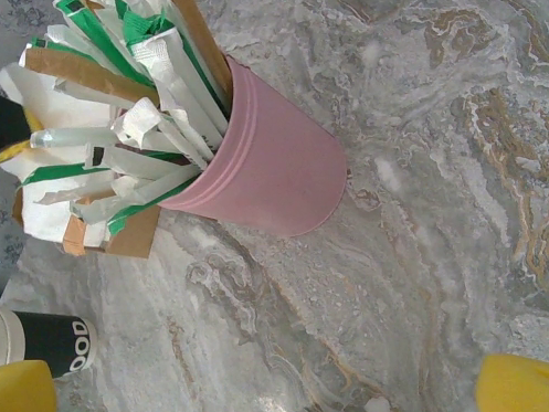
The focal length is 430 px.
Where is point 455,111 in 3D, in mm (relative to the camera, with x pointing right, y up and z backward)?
(137, 72, -331)

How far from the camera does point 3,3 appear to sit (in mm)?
526

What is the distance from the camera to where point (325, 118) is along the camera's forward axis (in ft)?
1.281

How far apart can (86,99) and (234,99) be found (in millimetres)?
78

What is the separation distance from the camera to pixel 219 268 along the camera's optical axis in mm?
421

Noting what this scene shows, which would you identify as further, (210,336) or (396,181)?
(210,336)

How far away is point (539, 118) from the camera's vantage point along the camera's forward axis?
30.0 centimetres

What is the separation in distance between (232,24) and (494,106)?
0.289 metres

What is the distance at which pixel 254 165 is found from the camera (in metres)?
0.263

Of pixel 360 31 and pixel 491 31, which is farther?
pixel 360 31

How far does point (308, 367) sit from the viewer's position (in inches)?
13.90

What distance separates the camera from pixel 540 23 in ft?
1.024

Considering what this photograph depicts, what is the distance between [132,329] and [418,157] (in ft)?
1.139

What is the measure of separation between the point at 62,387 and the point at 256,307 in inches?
11.80

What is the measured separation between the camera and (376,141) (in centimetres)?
36.1

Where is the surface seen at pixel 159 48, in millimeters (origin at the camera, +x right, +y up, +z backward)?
(-48, 65, -178)

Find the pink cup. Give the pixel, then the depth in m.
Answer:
(276, 165), 0.282 m

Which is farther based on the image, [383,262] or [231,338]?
[231,338]
